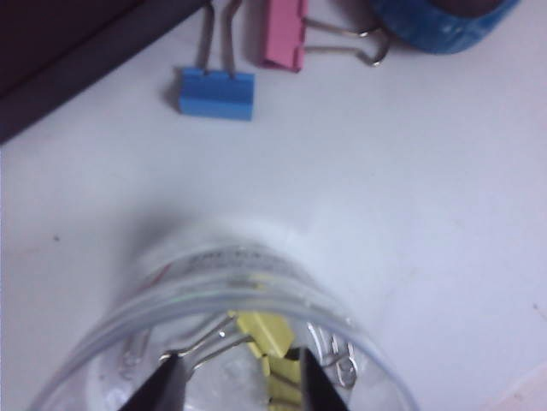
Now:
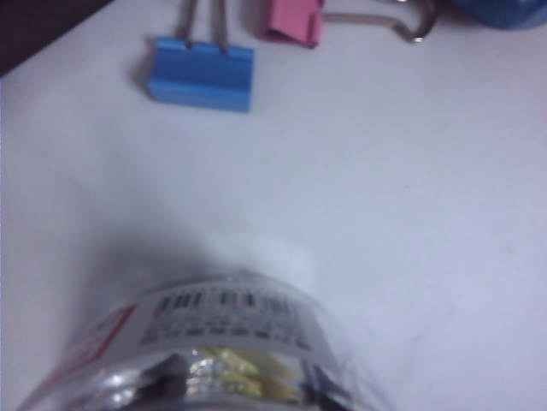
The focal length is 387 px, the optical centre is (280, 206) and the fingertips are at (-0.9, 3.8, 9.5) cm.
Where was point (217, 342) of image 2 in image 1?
[237, 269]
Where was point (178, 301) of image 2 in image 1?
[204, 256]
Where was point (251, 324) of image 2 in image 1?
[259, 264]
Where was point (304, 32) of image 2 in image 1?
[291, 60]
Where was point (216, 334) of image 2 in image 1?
[236, 266]
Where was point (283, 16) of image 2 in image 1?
[275, 50]
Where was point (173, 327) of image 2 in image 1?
[206, 265]
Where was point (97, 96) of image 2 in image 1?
[139, 111]
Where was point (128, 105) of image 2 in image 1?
[163, 117]
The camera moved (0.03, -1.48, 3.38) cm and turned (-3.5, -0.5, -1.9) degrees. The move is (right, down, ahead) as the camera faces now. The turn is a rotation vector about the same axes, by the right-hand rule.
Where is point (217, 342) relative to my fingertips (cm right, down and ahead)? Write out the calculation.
Same point in image 1: (237, 269)
Lens distortion: small
Without the rotation = (237, 269) rotated by (3.5, 0.5, 1.9) degrees = (239, 244)
Disparity in y = 244 - 342 = -98 px
Pixels from centre = 244 - 206 = 38 px
Depth = (focal length * move down - pixels from centre * move ahead) / disparity = (387 * (-1.48) - 38 * 3.38) / (-98) = (-572.76 - 128.44) / (-98) = -701.2 / (-98) = 7.2 cm
Right of the camera = (x - centre x) * depth / focal length = (217 - 280) * 7.2 / 387 = -1.2 cm
Down from the camera = (y - centre y) * depth / focal length = (342 - 206) * 7.2 / 387 = 2.5 cm
Offset = (right, down, depth) - fingertips = (-1.2, 2.5, 7.2) - (-0.9, 3.8, 9.5) = (-0.3, -1.3, -2.3) cm
Between the fingers? no
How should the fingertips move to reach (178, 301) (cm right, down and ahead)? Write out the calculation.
Same point in image 1: (204, 256)
Lens distortion: small
Without the rotation = (204, 256) rotated by (3.5, 0.5, 1.9) degrees = (207, 230)
Disparity in y = 230 - 301 = -71 px
Pixels from centre = 230 - 206 = 24 px
Depth = (focal length * move down - pixels from centre * move ahead) / disparity = (387 * (-1.48) - 24 * 3.38) / (-71) = (-572.76 - 81.12) / (-71) = -653.88 / (-71) = 9.2 cm
Right of the camera = (x - centre x) * depth / focal length = (178 - 280) * 9.2 / 387 = -2.4 cm
Down from the camera = (y - centre y) * depth / focal length = (301 - 206) * 9.2 / 387 = 2.3 cm
Offset = (right, down, depth) - fingertips = (-2.4, 2.3, 9.2) - (-0.9, 3.8, 9.5) = (-1.5, -1.5, -0.3) cm
Between the fingers? maybe
